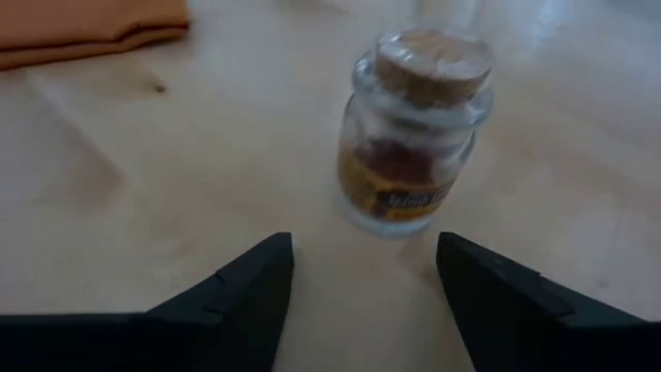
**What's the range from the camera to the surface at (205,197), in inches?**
The camera is 4.9 inches from the surface at (205,197).

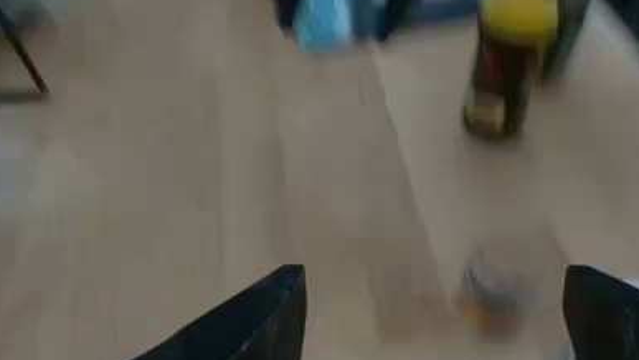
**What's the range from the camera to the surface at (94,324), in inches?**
The camera is 12.4 inches from the surface at (94,324).

